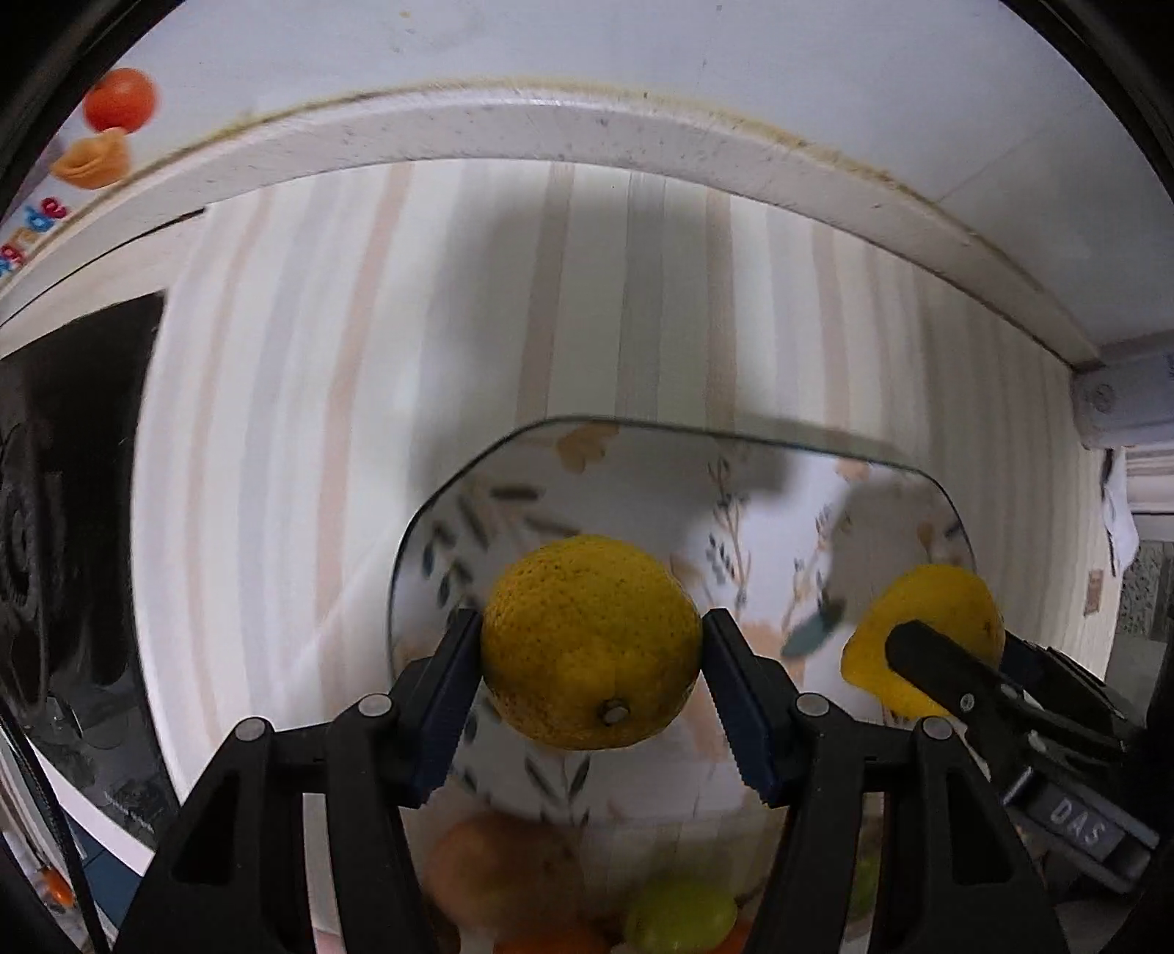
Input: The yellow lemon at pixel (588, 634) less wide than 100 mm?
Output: yes
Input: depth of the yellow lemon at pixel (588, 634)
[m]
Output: approximately 0.093 m
